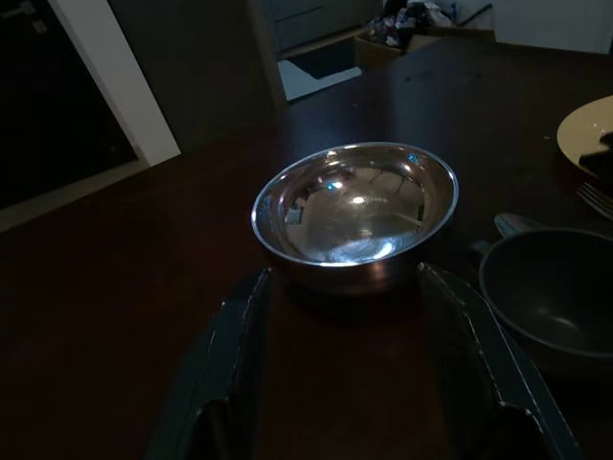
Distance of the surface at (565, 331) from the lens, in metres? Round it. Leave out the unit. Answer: 0.24
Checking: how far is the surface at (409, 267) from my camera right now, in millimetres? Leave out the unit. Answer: 258
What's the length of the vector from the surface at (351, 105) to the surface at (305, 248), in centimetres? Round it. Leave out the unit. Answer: 37
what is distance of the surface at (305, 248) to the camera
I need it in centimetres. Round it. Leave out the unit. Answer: 32
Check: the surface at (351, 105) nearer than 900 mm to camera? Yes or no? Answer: Yes.
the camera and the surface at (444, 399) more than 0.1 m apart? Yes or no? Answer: No.
